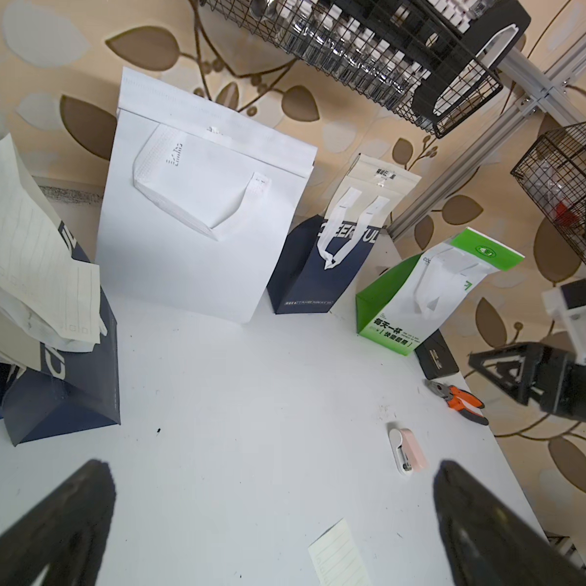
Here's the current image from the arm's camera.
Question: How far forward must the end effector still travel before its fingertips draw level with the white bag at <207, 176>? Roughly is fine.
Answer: roughly 14 in

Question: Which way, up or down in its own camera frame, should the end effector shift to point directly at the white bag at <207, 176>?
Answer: up

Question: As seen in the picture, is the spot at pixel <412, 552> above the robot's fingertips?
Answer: no

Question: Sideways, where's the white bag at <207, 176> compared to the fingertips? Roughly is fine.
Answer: left by 3 in

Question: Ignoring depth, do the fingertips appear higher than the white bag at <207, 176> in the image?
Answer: no

